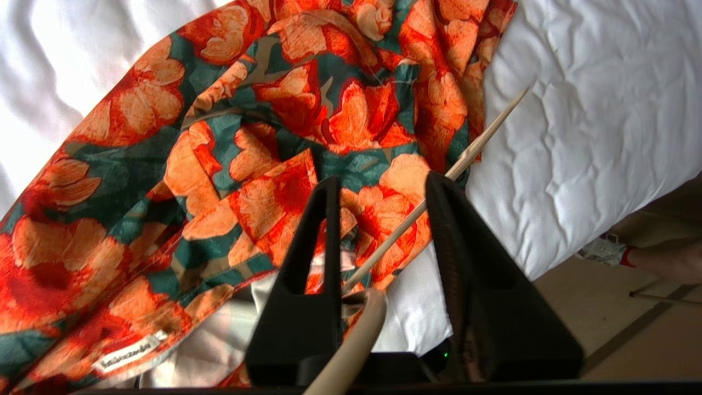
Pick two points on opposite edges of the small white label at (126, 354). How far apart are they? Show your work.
Actual span: about 5.7 cm
Opposite edges: (96, 369), (166, 336)
Apparent span = sqrt((166 - 96)^2 + (369 - 336)^2) = 77 px
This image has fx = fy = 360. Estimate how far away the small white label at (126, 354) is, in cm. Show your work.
Distance = focal length * actual span / apparent span = 360 * 5.7 / 77 = 26.6 cm
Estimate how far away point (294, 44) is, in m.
0.286
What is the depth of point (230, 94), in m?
0.275
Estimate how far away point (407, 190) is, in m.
0.328
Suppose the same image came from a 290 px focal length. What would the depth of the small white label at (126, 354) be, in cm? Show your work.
Distance = focal length * actual span / apparent span = 290 * 5.7 / 77 = 21.5 cm
